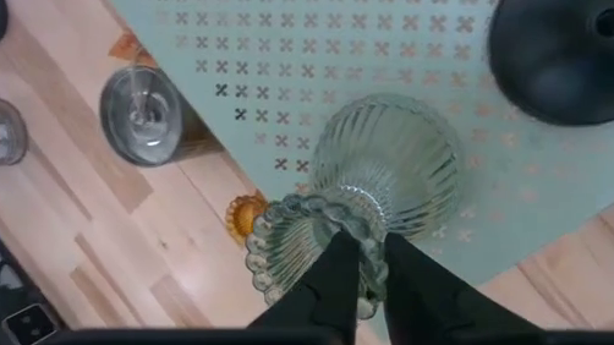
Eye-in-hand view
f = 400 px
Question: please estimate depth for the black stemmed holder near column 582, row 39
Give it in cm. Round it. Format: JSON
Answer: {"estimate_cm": 13}

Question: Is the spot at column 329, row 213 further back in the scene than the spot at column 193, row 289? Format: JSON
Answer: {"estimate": false}

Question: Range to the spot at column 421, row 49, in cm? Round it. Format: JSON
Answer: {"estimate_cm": 17}

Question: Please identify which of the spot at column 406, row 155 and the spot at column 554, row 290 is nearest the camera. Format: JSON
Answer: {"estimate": "spot at column 406, row 155"}

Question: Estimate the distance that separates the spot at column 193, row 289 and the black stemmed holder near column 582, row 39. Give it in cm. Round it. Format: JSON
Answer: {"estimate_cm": 40}

